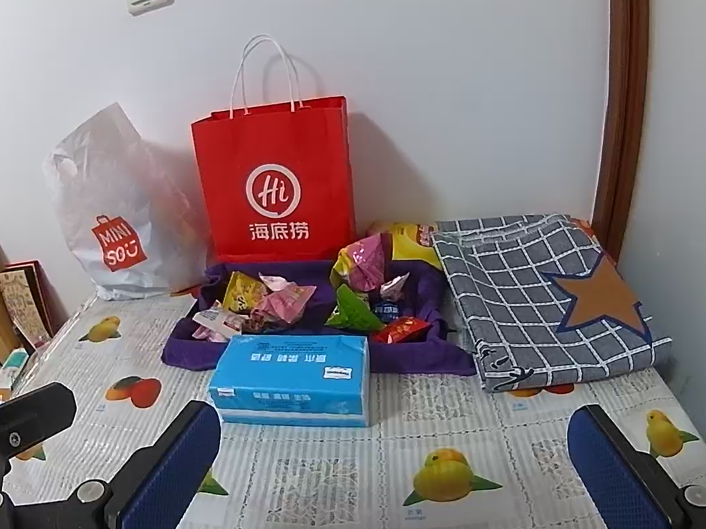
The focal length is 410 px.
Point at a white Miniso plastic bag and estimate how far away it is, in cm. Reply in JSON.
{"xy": [129, 224], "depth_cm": 52.9}
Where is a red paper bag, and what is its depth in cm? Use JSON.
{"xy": [273, 167], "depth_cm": 54.9}
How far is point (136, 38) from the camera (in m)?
0.502
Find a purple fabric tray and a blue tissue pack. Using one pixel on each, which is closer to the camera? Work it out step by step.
Purple fabric tray: at (425, 290), depth ≈ 55.2 cm
Blue tissue pack: at (299, 380), depth ≈ 37.1 cm
Depths: 37.1 < 55.2
Closer: blue tissue pack
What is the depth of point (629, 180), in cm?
63.2
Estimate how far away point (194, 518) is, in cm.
28.8
